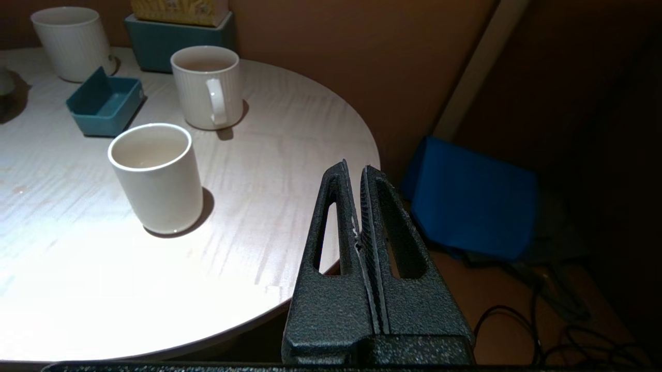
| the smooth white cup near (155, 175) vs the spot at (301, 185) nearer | the smooth white cup near (155, 175) |
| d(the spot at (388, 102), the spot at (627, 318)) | 69 cm |
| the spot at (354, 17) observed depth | 67 cm |
